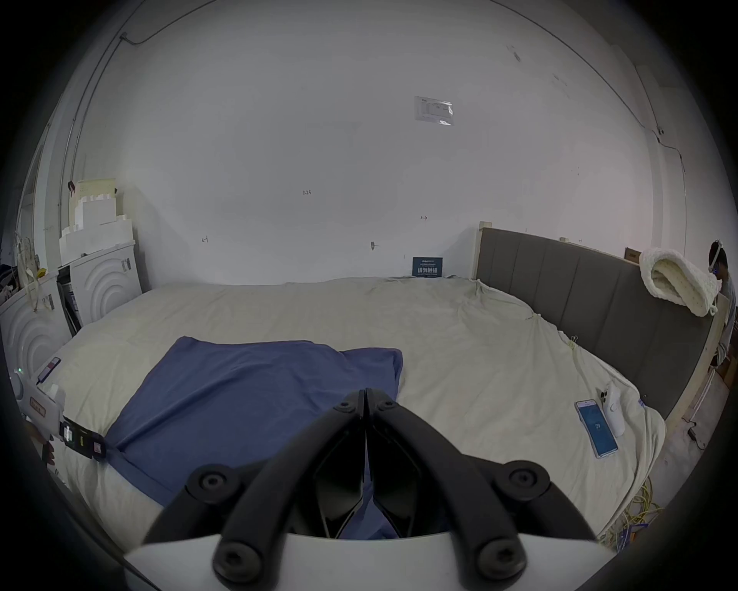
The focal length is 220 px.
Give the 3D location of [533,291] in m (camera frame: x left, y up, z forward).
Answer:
(-0.613, 0.016, 0.670)

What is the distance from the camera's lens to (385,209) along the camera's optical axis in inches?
42.22

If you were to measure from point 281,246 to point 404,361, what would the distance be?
902mm

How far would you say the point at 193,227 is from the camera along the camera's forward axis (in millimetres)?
980

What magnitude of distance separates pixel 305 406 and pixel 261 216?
3.335 feet

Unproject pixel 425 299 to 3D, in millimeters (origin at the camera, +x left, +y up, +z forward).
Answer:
(-223, -14, 847)

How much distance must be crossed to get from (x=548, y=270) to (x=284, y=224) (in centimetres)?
119.2

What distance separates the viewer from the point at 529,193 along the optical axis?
1070 millimetres

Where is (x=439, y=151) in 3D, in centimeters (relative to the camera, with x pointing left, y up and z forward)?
(-38.0, 77.9, 97.4)

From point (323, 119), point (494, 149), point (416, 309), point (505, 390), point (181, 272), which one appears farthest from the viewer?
point (181, 272)

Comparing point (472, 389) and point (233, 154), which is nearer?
point (472, 389)

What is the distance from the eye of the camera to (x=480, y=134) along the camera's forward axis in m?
0.934

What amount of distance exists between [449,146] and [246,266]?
1.309m

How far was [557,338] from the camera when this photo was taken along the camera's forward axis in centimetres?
48.4

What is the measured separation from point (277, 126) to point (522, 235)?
1.287m

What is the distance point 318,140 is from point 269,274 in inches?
30.08

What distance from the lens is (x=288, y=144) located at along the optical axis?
2.950 ft

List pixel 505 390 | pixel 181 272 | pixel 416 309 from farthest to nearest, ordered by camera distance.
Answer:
pixel 181 272 → pixel 416 309 → pixel 505 390

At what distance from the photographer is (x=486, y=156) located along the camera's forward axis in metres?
0.985

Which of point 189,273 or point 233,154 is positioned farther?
point 189,273

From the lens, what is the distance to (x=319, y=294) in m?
0.913

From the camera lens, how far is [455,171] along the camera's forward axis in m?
1.016
